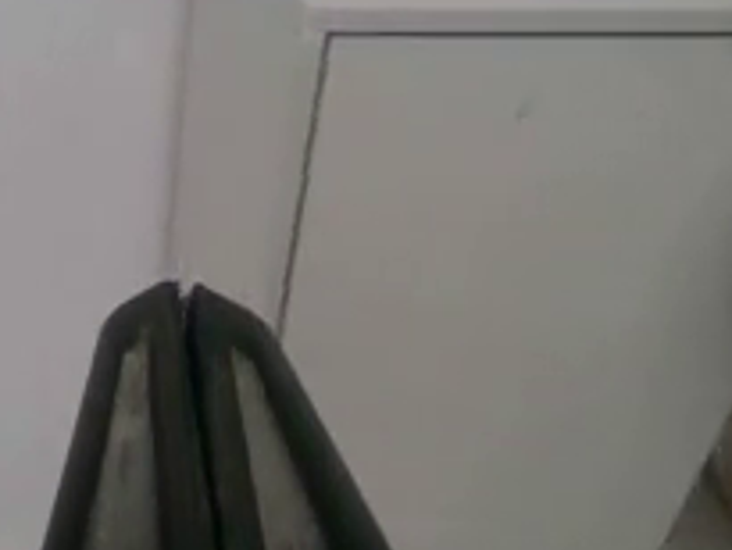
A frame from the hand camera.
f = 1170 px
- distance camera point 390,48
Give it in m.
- About 0.473 m.
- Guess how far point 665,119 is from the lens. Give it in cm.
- About 53.7 cm.
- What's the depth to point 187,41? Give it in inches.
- About 29.9 in.
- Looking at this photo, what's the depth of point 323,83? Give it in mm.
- About 473 mm.
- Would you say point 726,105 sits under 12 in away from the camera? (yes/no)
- No.
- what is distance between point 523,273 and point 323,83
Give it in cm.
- About 14.9 cm.
